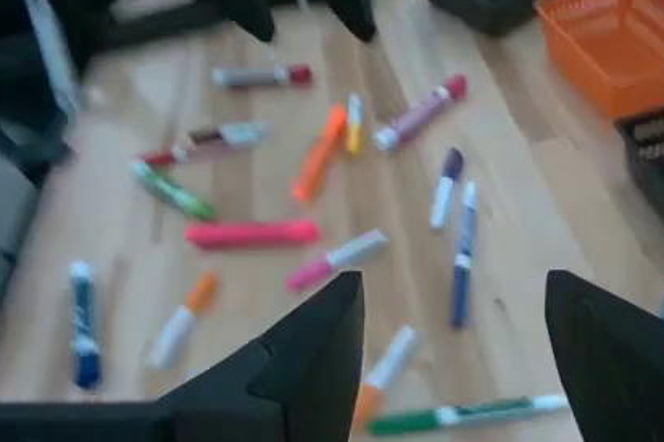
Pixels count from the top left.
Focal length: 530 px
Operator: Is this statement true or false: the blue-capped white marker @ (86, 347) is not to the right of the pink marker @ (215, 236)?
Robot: true
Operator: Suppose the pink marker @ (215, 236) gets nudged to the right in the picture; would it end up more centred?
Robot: yes
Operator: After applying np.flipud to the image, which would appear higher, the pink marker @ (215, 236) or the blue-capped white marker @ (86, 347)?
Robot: the blue-capped white marker
